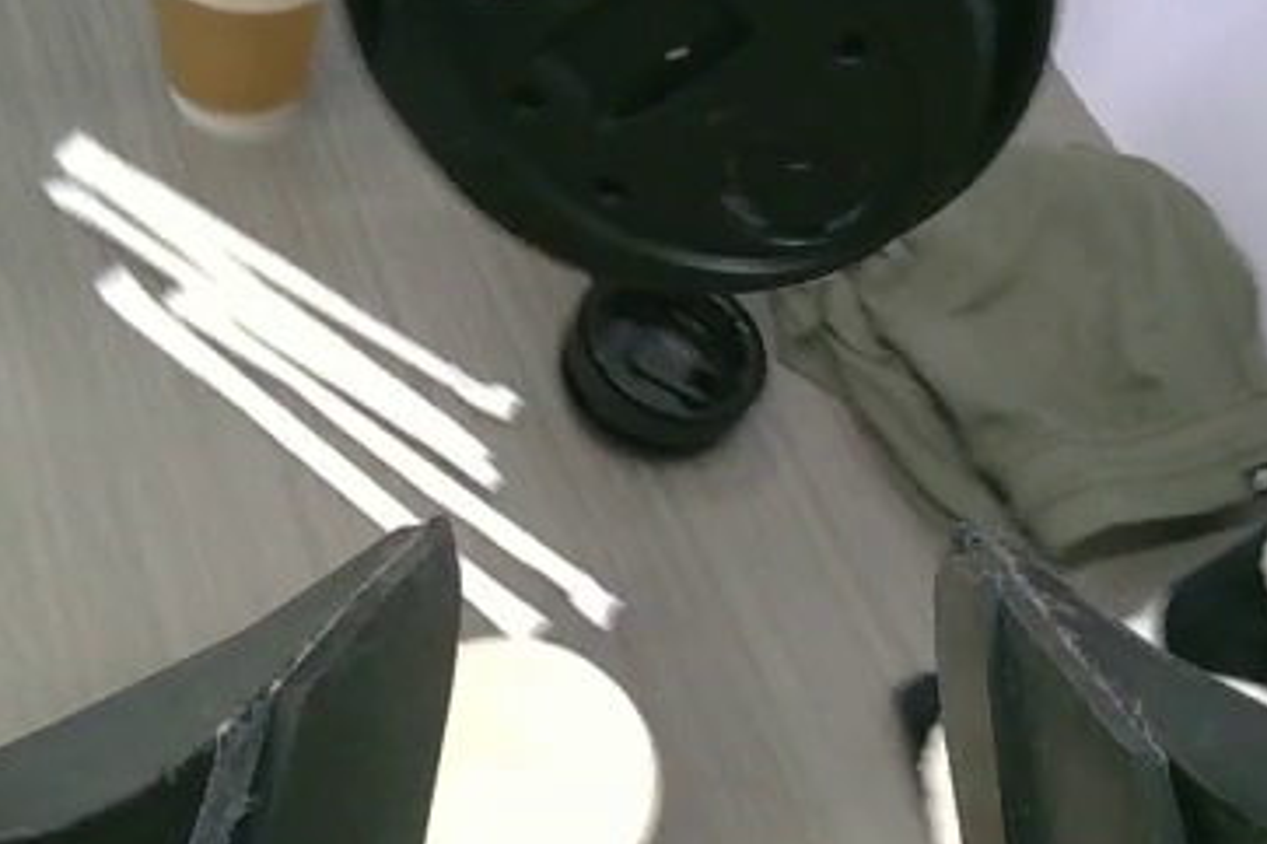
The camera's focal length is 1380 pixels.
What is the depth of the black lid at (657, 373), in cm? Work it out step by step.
Physical size ≈ 8.9 cm
Edges: (560, 365), (763, 382)
Apparent size = √((763 - 560)² + (382 - 365)²) = 204 px
Distance = focal length · physical size / apparent size = 1380 · 8.9 / 204 = 60.2 cm
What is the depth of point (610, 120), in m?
0.16
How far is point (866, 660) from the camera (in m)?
0.58
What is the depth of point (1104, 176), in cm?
73.7
